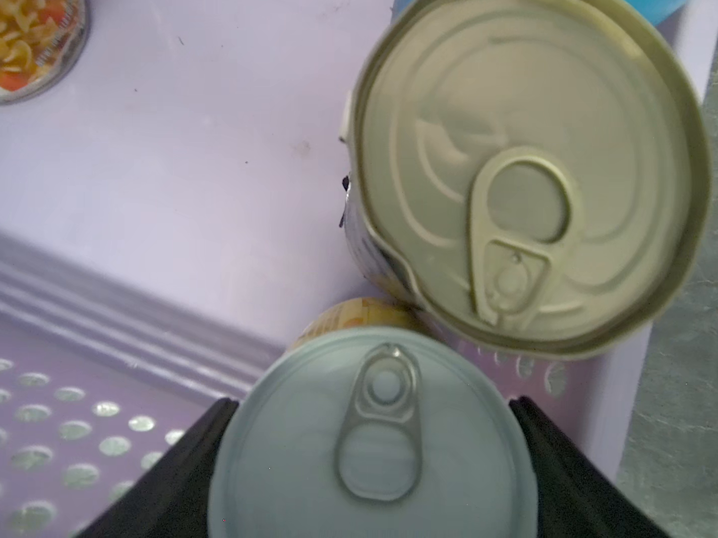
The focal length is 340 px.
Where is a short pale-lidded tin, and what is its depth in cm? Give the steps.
Location: (529, 196)
Endpoints: (347, 129), (709, 189)
Size in pixels = √((709 − 347)² + (189 − 129)²) = 367 px
Real size ≈ 7.2 cm
Depth = focal length × real size / size in pixels = 340 × 7.2 / 367 = 6.7 cm
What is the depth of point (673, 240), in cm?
6.7
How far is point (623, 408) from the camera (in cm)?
9.0
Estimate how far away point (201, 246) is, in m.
0.157
